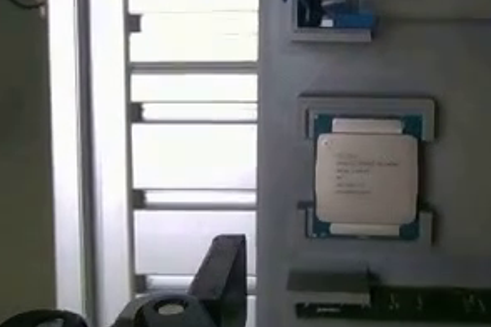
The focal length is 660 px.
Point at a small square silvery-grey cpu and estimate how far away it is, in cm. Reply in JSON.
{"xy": [364, 172], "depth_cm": 27.0}
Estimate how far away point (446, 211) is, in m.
0.28
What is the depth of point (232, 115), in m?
0.29
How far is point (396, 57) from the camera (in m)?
0.28
